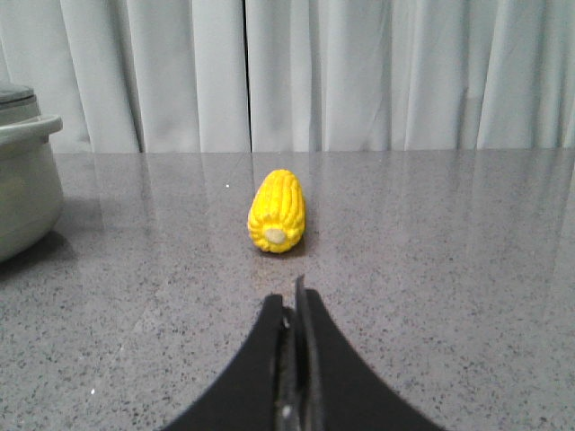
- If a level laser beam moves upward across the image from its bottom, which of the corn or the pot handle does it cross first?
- the corn
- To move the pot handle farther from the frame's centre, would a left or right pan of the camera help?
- right
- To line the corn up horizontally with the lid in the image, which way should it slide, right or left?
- left
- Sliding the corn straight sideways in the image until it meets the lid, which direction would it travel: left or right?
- left
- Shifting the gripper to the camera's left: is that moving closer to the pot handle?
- yes
